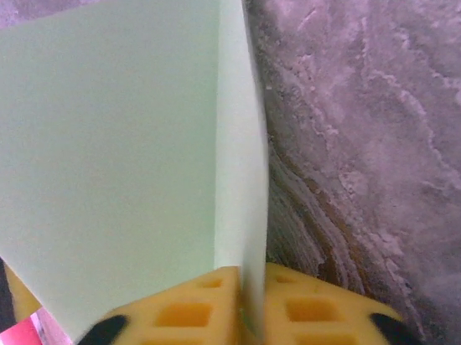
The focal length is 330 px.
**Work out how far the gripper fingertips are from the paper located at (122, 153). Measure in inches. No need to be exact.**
2

